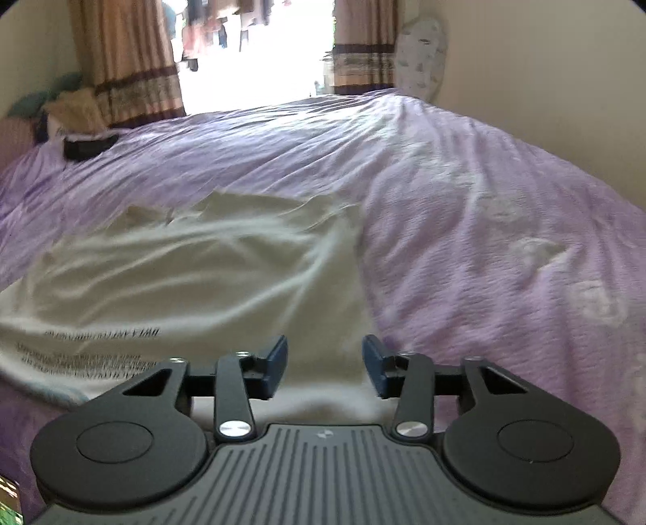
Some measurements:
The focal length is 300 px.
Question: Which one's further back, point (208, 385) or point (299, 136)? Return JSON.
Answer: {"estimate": "point (299, 136)"}

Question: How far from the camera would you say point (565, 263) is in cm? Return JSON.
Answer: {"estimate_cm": 25}

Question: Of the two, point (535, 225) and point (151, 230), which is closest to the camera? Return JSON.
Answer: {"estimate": "point (535, 225)"}

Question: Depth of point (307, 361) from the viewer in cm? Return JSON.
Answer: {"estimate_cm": 20}

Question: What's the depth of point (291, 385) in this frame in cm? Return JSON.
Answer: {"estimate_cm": 19}

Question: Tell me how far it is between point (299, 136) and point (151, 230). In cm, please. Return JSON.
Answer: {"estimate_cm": 49}

